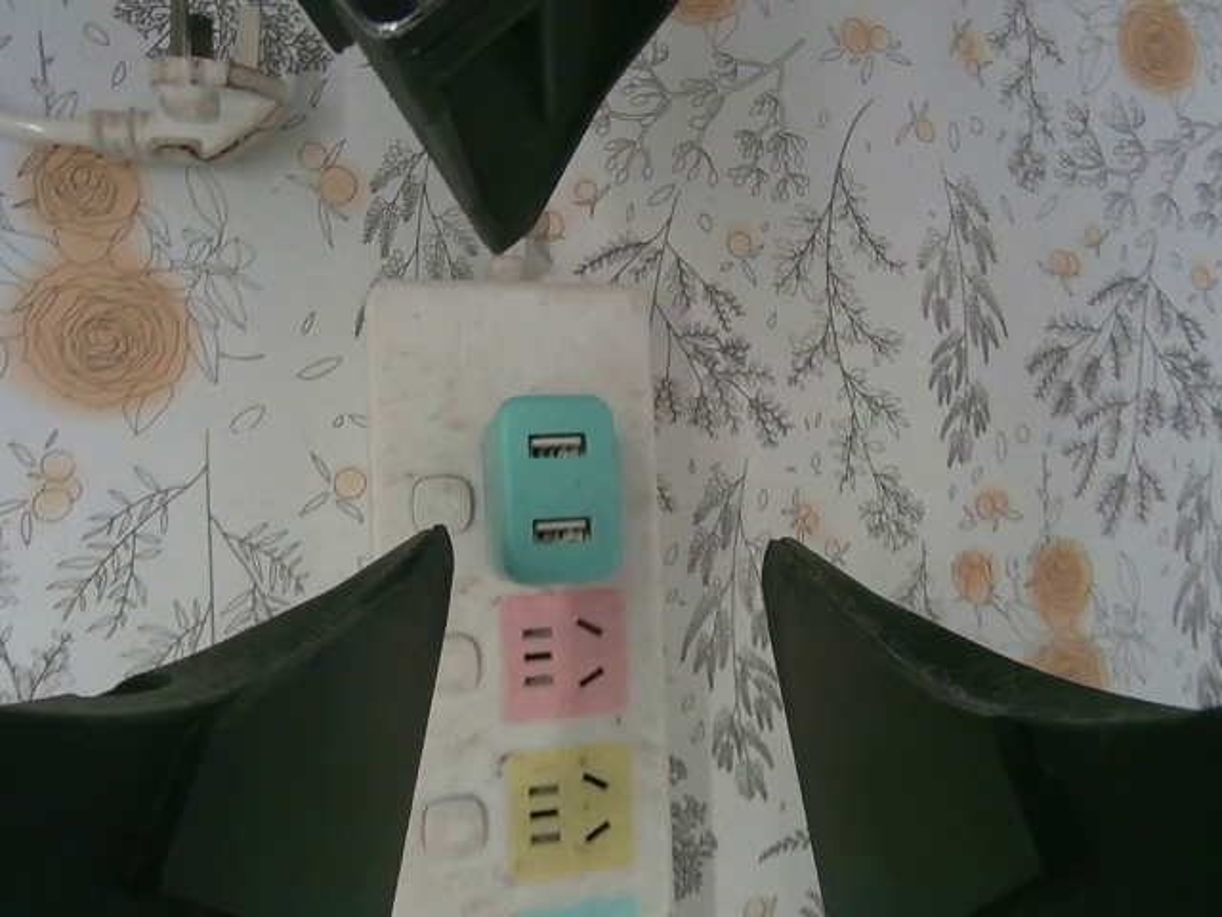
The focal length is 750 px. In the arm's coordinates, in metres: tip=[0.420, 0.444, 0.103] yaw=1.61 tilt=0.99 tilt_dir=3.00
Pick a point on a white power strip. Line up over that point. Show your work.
White power strip: pixel (430, 344)
Spot straight below the gripper: (593, 550)
Offset right in the picture ≈ -0.035 m
Offset up in the picture ≈ 0.053 m
Picture right, in the arm's axes = (cos(yaw), sin(yaw)) = (cos(1.61), sin(1.61)) = (-0.039, 0.999)
Picture up, in the arm's axes = (-sin(yaw), cos(yaw)) = (-0.999, -0.039)
Move = offset right · picture right + offset up · picture up = -0.035 · (-0.039, 0.999) + 0.053 · (-0.999, -0.039) = (-0.052, -0.037) m
New position = tip + move = (0.420, 0.444) + (-0.052, -0.037) = (0.368, 0.407) m
Distance to move = √((-0.052)² + (-0.037)²) = 0.064 m
Already lined up (within 0.02 m)? 0.064 ≥ 0.02, so no
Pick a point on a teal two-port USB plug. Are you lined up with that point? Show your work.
Teal two-port USB plug: pixel (558, 488)
Spot straight below the gripper: (593, 550)
Offset right in the picture ≈ -0.008 m
Offset up in the picture ≈ 0.013 m
Picture right, in the arm's axes = (cos(yaw), sin(yaw)) = (cos(1.61), sin(1.61)) = (-0.039, 0.999)
Picture up, in the arm's axes = (-sin(yaw), cos(yaw)) = (-0.999, -0.039)
Move = offset right · picture right + offset up · picture up = -0.008 · (-0.039, 0.999) + 0.013 · (-0.999, -0.039) = (-0.013, -0.008) m
New position = tip + move = (0.420, 0.444) + (-0.013, -0.008) = (0.407, 0.436) m
Distance to move = √((-0.013)² + (-0.008)²) = 0.015 m
Lined up (within 0.02 m)? 0.015 < 0.02, so yes
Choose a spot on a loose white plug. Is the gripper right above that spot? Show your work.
Loose white plug: pixel (193, 98)
Spot straight below the gripper: (593, 550)
Offset right in the picture ≈ -0.097 m
Offset up in the picture ≈ 0.116 m
Picture right, in the arm's axes = (cos(yaw), sin(yaw)) = (cos(1.61), sin(1.61)) = (-0.039, 0.999)
Picture up, in the arm's axes = (-sin(yaw), cos(yaw)) = (-0.999, -0.039)
Move = offset right · picture right + offset up · picture up = -0.097 · (-0.039, 0.999) + 0.116 · (-0.999, -0.039) = (-0.112, -0.101) m
New position = tip + move = (0.420, 0.444) + (-0.112, -0.101) = (0.308, 0.343) m
Distance to move = √((-0.112)² + (-0.101)²) = 0.151 m
Lined up (within 0.02 m)? 0.151 ≥ 0.02, so no
